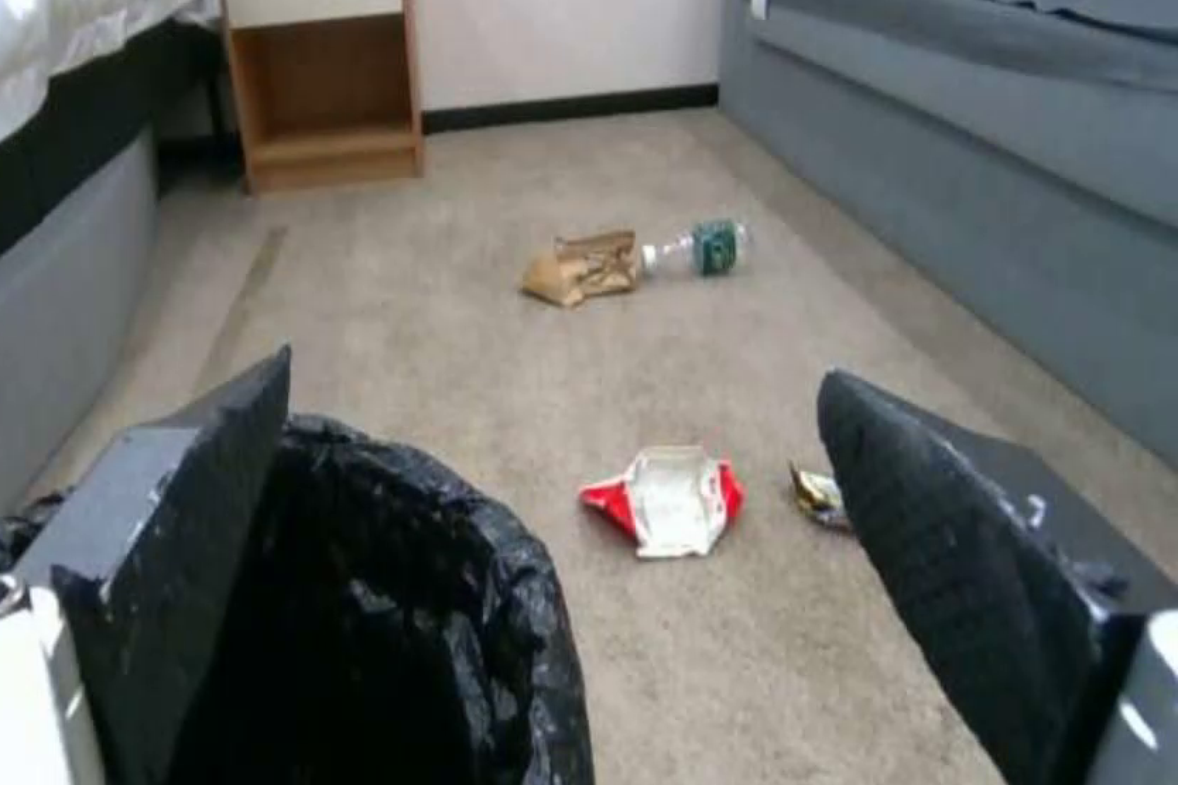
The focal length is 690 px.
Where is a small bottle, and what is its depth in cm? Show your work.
Position in the image: (714, 246)
Edges: (642, 254), (747, 245)
Size in the image = sqrt((747 - 642)**2 + (254 - 245)**2) = 105 px
Real size ~ 16.8 cm
Depth = focal length * real size / size in the image = 690 * 16.8 / 105 = 110.4 cm
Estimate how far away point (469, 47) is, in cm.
182.0
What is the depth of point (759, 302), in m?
1.045
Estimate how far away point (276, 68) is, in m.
1.759
